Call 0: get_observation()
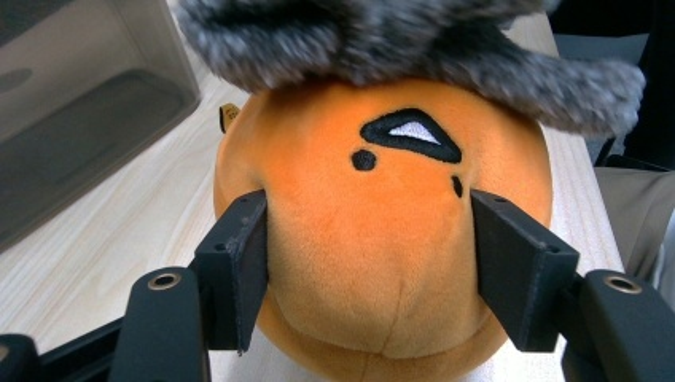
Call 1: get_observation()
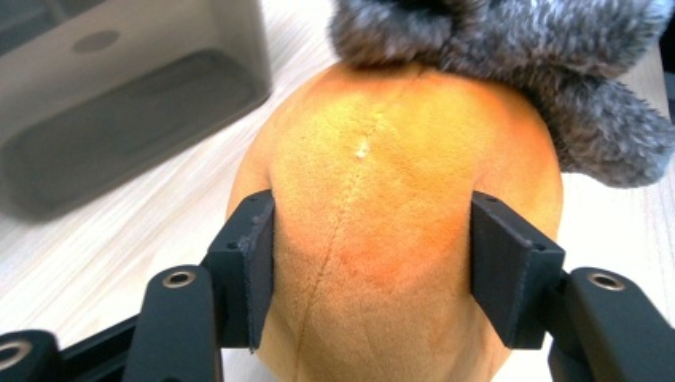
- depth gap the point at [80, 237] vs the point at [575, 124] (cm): 10.6
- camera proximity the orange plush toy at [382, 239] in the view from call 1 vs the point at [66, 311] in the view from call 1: orange plush toy at [382, 239] in the view from call 1
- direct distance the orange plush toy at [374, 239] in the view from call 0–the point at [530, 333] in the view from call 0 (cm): 3.8
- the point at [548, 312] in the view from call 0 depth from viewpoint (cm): 7.1
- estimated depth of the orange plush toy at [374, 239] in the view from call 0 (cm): 7.9
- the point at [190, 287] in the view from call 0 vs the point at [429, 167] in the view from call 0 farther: point at [429, 167] in the view from call 0
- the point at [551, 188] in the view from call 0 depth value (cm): 10.1
